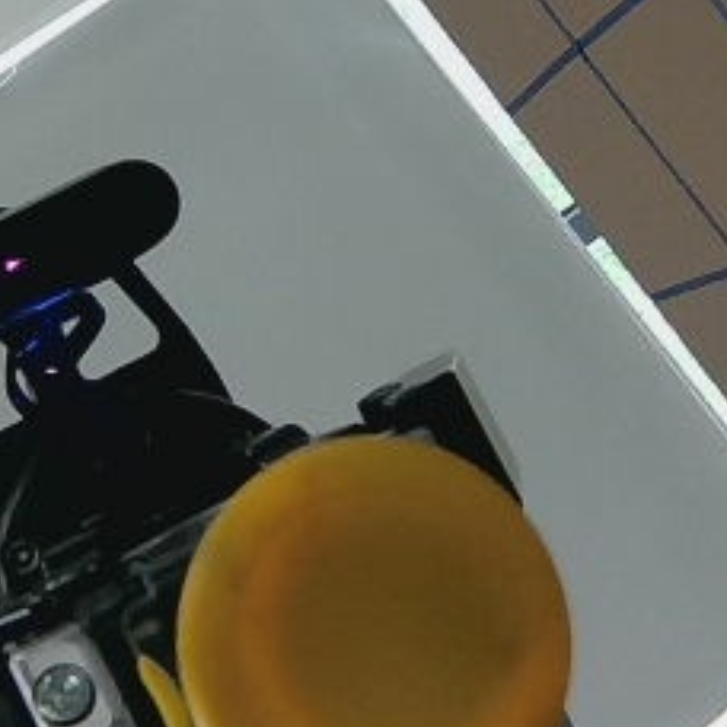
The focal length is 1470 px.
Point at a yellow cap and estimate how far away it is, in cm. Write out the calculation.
Pixel: (377, 629)
Opposite edges: (180, 644), (569, 644)
Size in pixels = 569 - 180 = 389 px
Real size ~ 4.1 cm
Distance from the camera = focal length * real size / size in pixels = 1470 * 4.1 / 389 = 15.5 cm
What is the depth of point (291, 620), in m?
0.15
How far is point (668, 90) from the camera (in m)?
1.22
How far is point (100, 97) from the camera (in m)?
2.65
